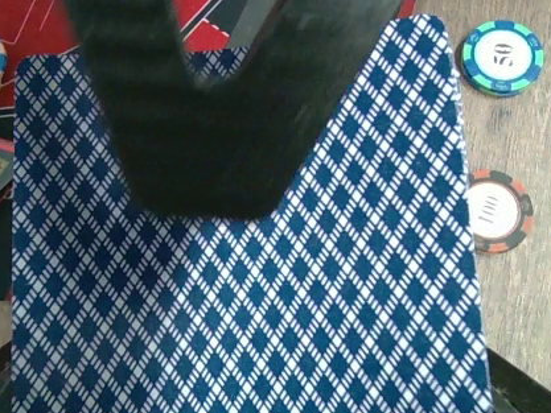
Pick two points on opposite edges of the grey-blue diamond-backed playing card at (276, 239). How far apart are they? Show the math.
Actual size: about 5.8 cm
Opposite edges: (13, 240), (471, 239)
Size in pixels = sqrt((471 - 13)^2 + (240 - 239)^2) = 458 px
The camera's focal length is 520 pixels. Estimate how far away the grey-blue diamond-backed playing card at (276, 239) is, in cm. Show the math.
Distance from the camera = focal length * actual size / size in pixels = 520 * 5.8 / 458 = 6.6 cm
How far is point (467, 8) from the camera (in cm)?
28.3
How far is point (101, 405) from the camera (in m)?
0.065
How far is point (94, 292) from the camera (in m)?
0.066
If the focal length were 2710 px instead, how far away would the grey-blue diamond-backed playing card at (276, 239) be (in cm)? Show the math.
Distance from the camera = focal length * actual size / size in pixels = 2710 * 5.8 / 458 = 34.3 cm
